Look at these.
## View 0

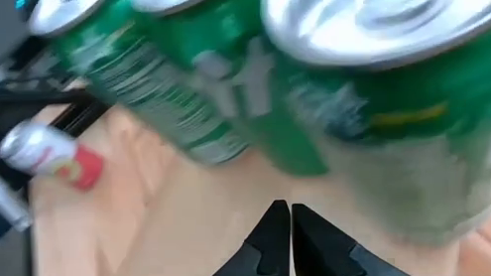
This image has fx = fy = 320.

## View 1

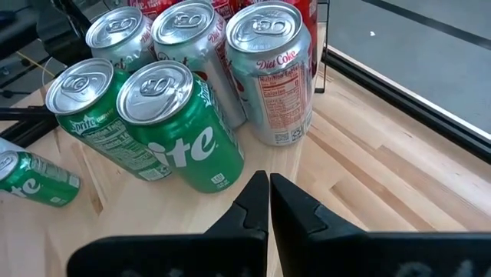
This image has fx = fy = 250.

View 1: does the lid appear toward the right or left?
left
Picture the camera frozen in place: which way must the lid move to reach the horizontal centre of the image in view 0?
left
